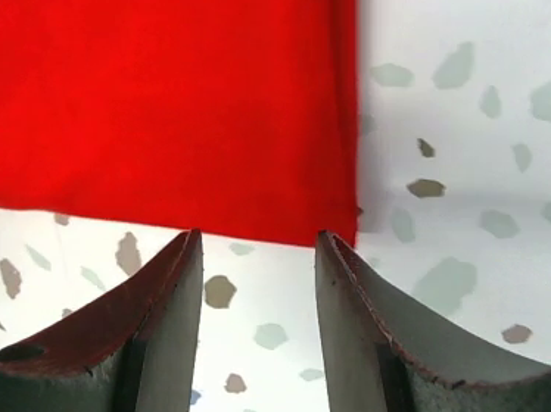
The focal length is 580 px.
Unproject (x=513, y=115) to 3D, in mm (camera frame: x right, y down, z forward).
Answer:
(64, -24, 155)

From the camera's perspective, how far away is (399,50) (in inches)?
6.26

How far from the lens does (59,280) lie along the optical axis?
248mm

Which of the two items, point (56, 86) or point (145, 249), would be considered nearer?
point (56, 86)

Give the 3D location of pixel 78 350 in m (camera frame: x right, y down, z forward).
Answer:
(-0.025, 0.019, 0.075)

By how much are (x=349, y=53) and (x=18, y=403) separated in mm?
136

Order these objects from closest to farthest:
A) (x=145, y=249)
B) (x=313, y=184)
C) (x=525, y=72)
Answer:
(x=525, y=72) → (x=313, y=184) → (x=145, y=249)

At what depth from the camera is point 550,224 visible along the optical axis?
0.534ft

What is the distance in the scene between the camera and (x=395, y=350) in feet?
0.26

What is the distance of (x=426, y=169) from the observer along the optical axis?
0.556ft

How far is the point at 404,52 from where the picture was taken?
159 mm

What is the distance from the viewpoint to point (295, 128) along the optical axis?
0.17 m

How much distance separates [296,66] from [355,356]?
0.10m

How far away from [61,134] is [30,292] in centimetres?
9.4

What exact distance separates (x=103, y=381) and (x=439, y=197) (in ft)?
0.43

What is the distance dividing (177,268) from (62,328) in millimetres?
32

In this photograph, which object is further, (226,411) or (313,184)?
(226,411)

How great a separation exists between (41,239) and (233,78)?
123 mm

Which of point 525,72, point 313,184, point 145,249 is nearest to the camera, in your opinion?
point 525,72

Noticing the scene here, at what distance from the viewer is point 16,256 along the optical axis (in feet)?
0.83

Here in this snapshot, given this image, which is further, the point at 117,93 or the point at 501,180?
the point at 117,93

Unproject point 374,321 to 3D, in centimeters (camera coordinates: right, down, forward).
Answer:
(1.5, 1.8, 9.1)

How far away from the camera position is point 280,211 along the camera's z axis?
0.18m
